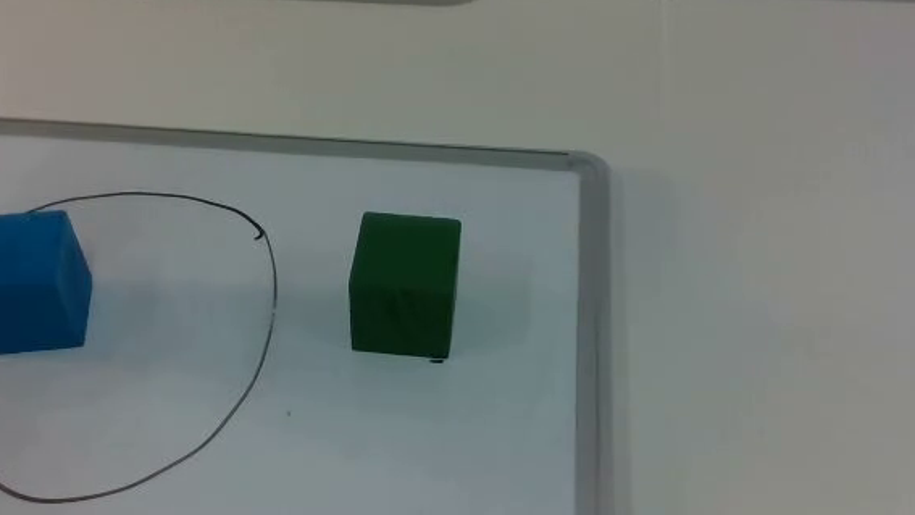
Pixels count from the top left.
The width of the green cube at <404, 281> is 49 mm.
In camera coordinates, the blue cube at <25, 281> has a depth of 454 mm.
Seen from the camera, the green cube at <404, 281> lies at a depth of 450 mm.
